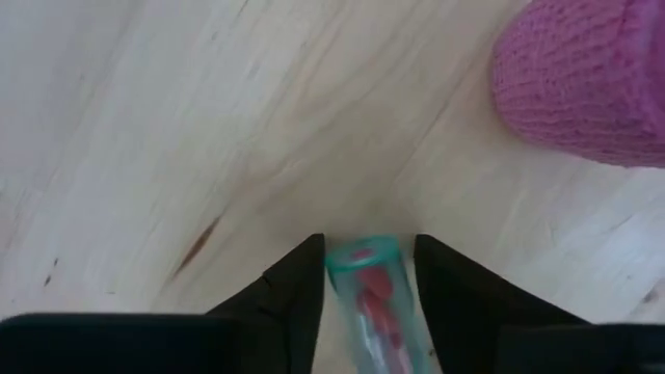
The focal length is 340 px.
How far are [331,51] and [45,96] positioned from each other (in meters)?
0.088

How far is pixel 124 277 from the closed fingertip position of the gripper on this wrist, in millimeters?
80

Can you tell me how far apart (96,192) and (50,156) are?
0.68 inches

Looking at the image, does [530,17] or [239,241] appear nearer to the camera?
[530,17]

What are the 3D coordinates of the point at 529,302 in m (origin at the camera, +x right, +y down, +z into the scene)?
(0.037, 0.022, 0.064)

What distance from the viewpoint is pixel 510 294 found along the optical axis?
0.067 metres

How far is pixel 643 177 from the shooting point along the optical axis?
0.347 ft

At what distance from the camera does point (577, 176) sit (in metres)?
0.106

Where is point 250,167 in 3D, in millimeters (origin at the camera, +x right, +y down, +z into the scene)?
(-26, -7, 105)

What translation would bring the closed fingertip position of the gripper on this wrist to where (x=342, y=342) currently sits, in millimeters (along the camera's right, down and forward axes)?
(-8, 32, 4)

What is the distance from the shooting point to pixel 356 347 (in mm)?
109

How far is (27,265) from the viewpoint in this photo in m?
0.109

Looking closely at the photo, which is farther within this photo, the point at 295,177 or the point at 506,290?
the point at 295,177

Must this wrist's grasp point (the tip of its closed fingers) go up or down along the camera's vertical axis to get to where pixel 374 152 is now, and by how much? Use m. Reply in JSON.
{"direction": "up", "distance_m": 0.031}

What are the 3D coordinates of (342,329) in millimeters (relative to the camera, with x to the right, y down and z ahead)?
(2, 47, 112)

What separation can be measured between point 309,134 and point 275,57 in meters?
0.025

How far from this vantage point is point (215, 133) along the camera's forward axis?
103 mm

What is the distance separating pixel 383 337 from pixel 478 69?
0.283 feet

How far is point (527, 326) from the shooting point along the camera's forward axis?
0.182ft

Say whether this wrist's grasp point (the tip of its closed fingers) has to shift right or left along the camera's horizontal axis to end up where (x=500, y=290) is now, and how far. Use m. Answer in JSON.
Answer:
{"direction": "right", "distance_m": 0.024}

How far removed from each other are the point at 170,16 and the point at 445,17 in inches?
3.15

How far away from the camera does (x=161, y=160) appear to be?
0.104 meters

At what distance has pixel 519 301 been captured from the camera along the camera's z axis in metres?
0.064

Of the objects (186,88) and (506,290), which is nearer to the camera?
(506,290)

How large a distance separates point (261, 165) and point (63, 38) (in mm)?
68
